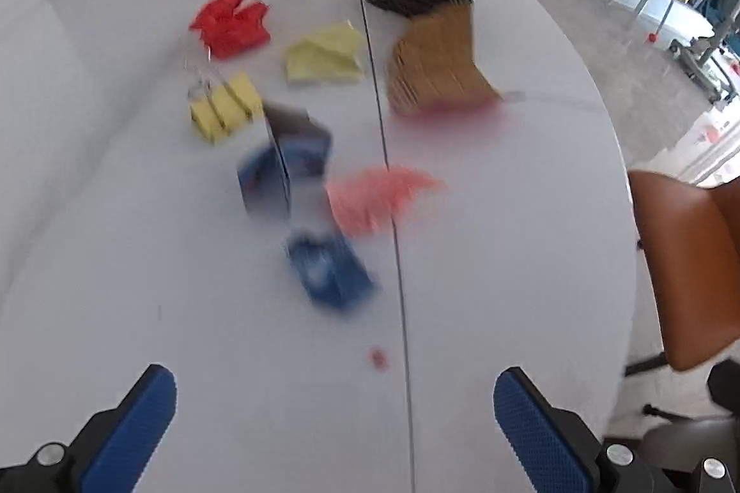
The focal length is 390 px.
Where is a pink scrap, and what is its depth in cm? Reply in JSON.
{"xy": [372, 199], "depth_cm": 25.1}
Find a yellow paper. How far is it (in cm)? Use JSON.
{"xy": [325, 55], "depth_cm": 28.8}
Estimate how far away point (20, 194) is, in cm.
26.1
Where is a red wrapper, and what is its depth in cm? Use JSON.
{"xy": [232, 22], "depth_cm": 27.7}
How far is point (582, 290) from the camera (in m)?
0.243
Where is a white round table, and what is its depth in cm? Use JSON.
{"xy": [85, 246], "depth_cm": 24.7}
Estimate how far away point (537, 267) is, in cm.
24.8
